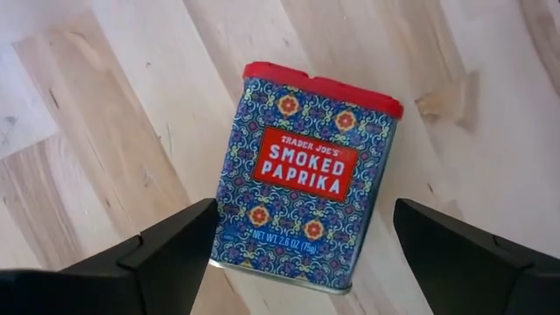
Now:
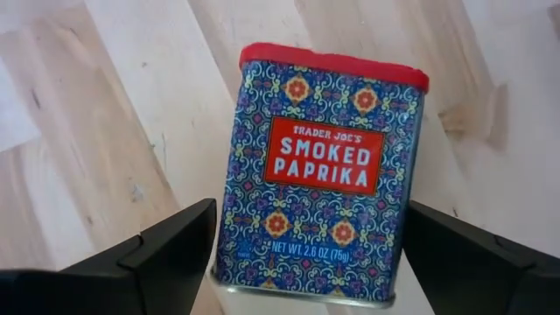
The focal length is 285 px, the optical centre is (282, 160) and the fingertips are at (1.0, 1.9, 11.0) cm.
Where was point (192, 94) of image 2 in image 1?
[192, 89]
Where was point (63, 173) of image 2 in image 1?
[82, 163]
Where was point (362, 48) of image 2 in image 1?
[346, 45]
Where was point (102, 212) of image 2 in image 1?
[118, 195]
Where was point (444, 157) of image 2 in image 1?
[419, 139]
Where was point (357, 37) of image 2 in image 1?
[341, 34]
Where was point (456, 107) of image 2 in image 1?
[431, 93]
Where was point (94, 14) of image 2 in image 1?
[101, 20]
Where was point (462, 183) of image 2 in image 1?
[437, 162]
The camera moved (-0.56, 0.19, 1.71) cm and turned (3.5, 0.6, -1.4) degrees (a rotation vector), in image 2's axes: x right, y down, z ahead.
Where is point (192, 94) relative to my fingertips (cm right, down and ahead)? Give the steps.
Match in image 1: (192, 89)
Lens distortion: small
Corrected for the turn = (192, 89) rotated by (-3.5, -0.6, 1.4) degrees = (191, 105)
Shift in y = 105 - 94 = 11 px
Pixels from centre = 105 - 160 = -55 px
Depth = (focal length × move down - pixels from centre × move ahead) / shift = (285 × 0.19 - (-55) × 1.71) / 11 = (54.15 - (-94.05)) / 11 = 148.2 / 11 = 13.5 cm
Right of the camera = (x - centre x) × depth / focal length = (192 - 282) × 13.5 / 285 = -4.3 cm
Down from the camera = (y - centre y) × depth / focal length = (94 - 160) × 13.5 / 285 = -3.1 cm
Offset = (right, down, depth) - fingertips = (-4.3, -3.1, 13.5) - (1.0, 1.9, 11.0) = (-5.3, -5.0, 2.5) cm
Between the fingers? no
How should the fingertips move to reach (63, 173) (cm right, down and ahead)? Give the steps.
Match in image 1: (82, 163)
Lens distortion: small
Corrected for the turn = (82, 163) rotated by (-3.5, -0.6, 1.4) degrees = (77, 176)
Shift in x = 77 - 63 = 14 px
Pixels from centre = 77 - 282 = -205 px
Depth = (focal length × move right - pixels from centre × move ahead) / shift = (285 × (-0.56) - (-205) × 1.71) / 14 = (-159.6 - (-350.55)) / 14 = 190.95 / 14 = 13.6 cm
Right of the camera ≈ -10.6 cm
Down from the camera ≈ 0.6 cm
Offset = (right, down, depth) - fingertips = (-10.6, 0.6, 13.6) - (1.0, 1.9, 11.0) = (-11.6, -1.3, 2.6) cm
Between the fingers? no
